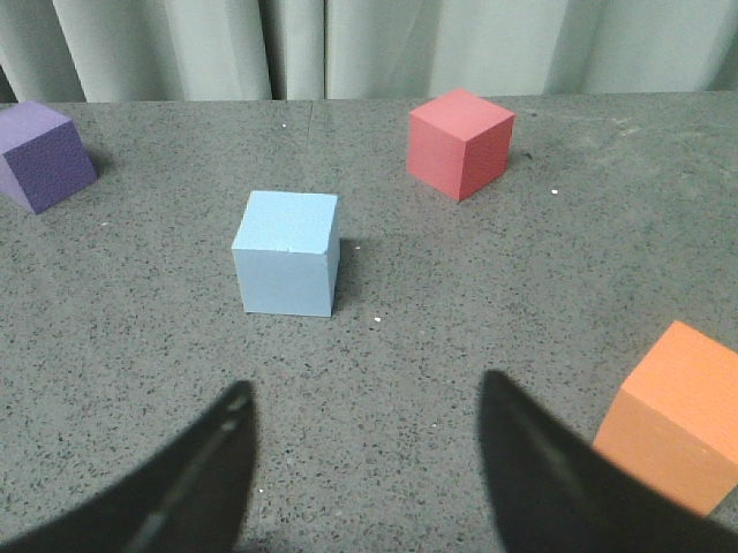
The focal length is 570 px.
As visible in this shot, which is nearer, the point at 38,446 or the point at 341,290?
the point at 38,446

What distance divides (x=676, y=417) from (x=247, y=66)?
0.49m

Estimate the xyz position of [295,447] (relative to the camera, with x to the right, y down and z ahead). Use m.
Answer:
(-0.039, 0.103, 0.319)

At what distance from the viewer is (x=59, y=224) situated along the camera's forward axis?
459 millimetres

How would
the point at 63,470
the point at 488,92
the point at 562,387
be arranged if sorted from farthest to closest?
the point at 488,92
the point at 562,387
the point at 63,470

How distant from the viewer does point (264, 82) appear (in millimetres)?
599

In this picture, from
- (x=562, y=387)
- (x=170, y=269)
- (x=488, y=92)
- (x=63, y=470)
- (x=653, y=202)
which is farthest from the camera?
(x=488, y=92)

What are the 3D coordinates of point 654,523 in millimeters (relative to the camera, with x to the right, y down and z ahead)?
(33, 30, 66)

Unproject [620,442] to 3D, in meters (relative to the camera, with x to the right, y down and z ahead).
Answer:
(0.130, 0.092, 0.293)

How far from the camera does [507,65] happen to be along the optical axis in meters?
0.59

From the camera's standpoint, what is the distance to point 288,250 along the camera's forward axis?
346 millimetres

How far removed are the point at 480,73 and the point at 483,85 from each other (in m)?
0.01

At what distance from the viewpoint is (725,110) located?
569 millimetres

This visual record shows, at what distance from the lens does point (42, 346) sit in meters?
0.37

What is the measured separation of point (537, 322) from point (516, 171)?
0.17 m

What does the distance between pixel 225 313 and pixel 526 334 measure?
0.664ft

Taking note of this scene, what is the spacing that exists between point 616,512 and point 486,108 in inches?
16.85

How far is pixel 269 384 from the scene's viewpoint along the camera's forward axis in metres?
0.35

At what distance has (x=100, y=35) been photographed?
56.1cm

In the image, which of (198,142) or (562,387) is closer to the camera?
(562,387)

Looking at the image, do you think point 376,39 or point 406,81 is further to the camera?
point 406,81

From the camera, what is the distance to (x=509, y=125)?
45.9cm

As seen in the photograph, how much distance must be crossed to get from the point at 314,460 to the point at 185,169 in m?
0.31
